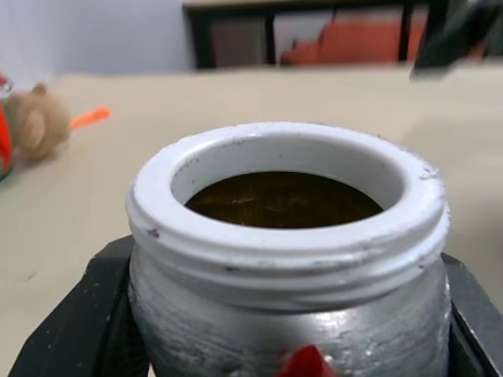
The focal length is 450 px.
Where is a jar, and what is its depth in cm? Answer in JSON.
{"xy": [287, 237], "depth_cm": 5.5}
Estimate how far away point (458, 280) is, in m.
0.072
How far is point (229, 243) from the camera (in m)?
0.054
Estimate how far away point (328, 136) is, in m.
0.073
